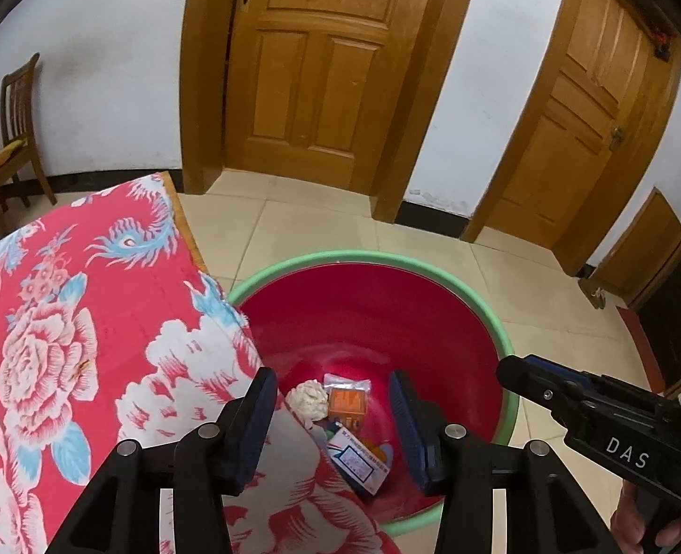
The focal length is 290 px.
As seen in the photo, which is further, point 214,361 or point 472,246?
point 472,246

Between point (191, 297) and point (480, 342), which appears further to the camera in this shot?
point (480, 342)

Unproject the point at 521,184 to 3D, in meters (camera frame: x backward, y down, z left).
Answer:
(-1.312, -0.523, -0.984)

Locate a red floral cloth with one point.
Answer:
(83, 331)

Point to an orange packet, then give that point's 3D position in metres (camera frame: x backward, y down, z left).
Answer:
[349,402], at (-0.366, 0.168, -0.013)

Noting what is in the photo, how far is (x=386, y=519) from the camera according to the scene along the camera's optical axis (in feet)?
0.43

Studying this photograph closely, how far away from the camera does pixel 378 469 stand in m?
0.30

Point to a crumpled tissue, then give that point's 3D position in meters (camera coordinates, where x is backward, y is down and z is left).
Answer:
[309,399], at (-0.369, 0.166, 0.042)

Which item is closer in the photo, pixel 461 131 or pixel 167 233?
pixel 167 233

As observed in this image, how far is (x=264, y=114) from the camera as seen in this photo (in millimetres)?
1182

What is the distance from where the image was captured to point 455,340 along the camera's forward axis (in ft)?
0.86

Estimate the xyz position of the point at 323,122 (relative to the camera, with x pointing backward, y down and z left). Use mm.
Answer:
(-1202, -714, 75)

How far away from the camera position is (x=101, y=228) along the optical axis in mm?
206

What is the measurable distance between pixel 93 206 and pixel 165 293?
0.597 ft

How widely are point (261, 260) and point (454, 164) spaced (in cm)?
86.4

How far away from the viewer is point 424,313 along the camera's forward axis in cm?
28.8

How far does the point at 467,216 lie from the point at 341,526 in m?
1.38

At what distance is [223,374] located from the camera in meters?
0.15

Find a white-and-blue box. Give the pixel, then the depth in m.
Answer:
(359, 463), 0.302 m

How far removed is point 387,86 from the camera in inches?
41.29

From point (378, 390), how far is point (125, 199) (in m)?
0.42
